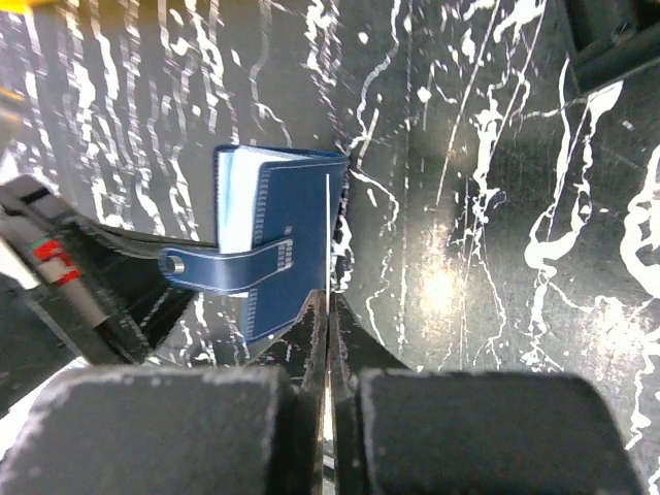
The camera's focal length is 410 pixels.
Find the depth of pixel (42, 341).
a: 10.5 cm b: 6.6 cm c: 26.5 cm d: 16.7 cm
d
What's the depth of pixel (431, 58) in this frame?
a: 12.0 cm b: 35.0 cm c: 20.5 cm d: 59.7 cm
c
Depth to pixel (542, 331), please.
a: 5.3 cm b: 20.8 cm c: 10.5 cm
b
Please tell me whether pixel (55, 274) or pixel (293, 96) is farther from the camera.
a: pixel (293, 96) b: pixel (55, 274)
a
